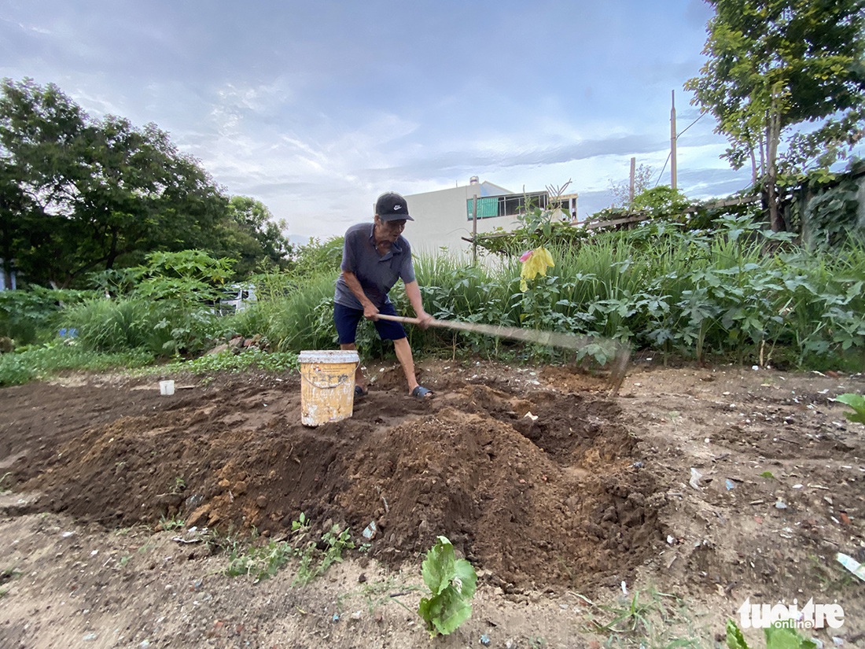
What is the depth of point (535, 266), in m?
3.27
